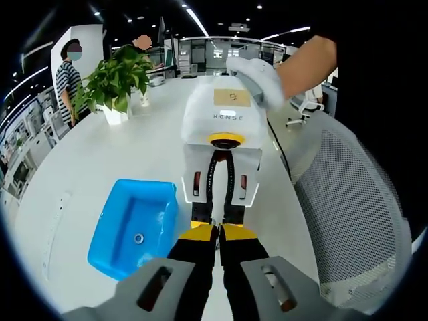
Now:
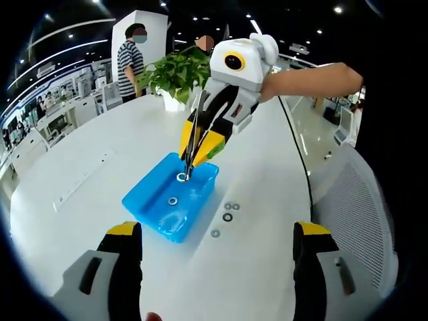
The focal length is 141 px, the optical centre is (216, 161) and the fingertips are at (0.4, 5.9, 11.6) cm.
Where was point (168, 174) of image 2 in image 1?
[124, 205]
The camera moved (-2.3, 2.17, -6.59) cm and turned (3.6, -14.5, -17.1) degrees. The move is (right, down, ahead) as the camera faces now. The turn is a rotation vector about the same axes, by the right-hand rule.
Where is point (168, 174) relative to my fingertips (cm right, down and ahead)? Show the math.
Match in image 1: (124, 205)
Lens distortion: too large to triangulate
Depth by eye ≈ 31.4 cm
Right of the camera ≈ -11.0 cm
Down from the camera ≈ 3.0 cm
Offset = (right, down, depth) - fingertips = (-11.0, 3.0, 31.4) - (0.4, 5.9, 11.6) = (-11.4, -2.9, 19.8) cm
Would the fingertips close on that exact spot? no
